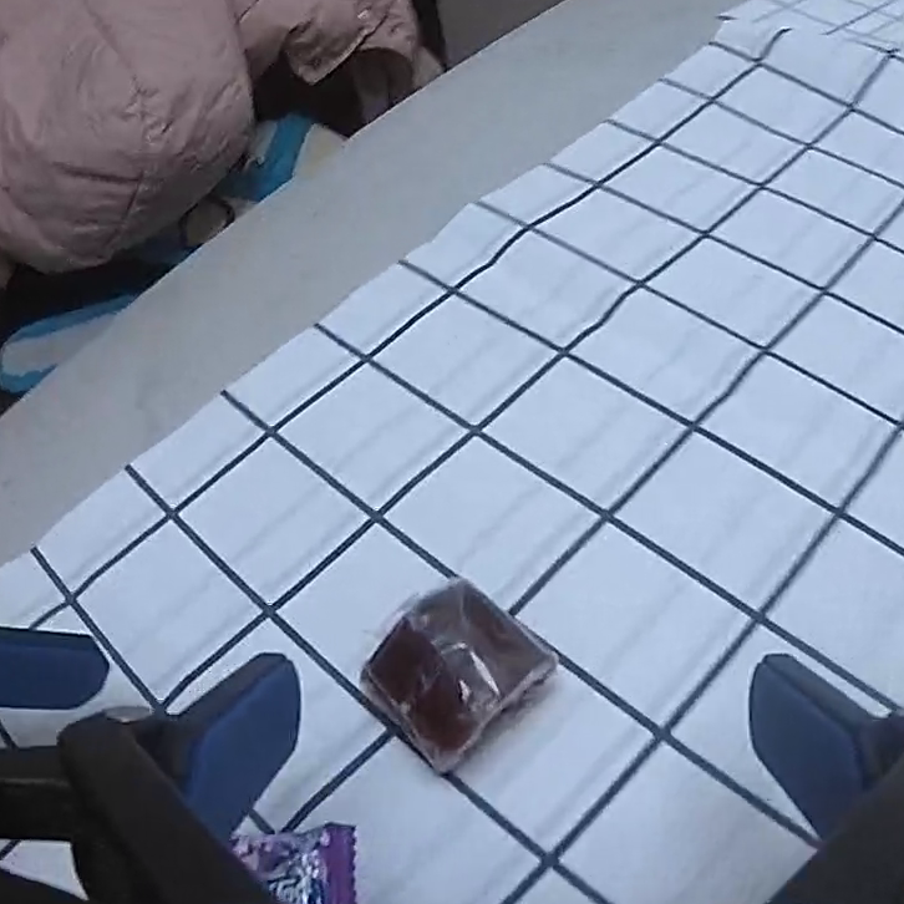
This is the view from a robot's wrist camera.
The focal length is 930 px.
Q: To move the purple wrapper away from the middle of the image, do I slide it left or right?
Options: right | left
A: left
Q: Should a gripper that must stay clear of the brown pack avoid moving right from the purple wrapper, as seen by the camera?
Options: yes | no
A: yes
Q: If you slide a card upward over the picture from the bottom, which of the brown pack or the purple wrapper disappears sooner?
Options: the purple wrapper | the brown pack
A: the purple wrapper
